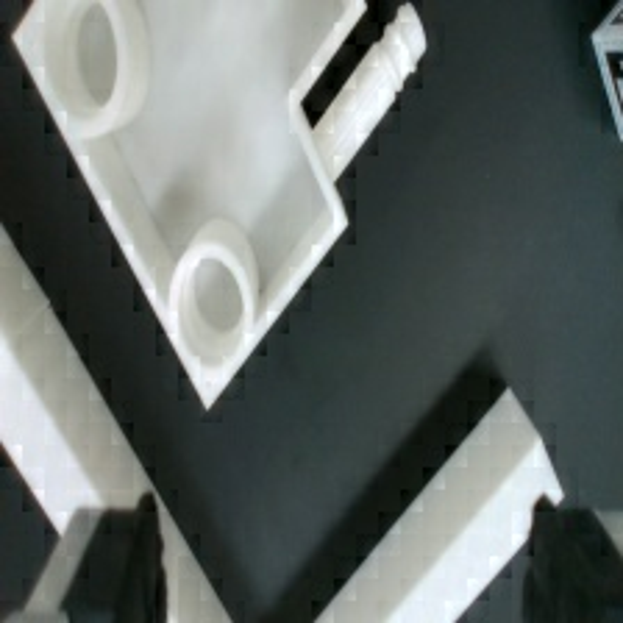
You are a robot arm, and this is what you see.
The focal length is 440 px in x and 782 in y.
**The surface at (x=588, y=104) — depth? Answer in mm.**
approximately 190 mm

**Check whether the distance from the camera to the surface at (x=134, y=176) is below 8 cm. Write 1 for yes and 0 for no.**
0

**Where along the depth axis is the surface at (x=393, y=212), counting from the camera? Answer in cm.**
approximately 19.6 cm

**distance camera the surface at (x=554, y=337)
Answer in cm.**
approximately 20.8 cm

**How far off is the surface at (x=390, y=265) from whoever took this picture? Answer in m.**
approximately 0.200 m

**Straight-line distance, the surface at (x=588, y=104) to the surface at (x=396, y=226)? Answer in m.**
approximately 0.087 m

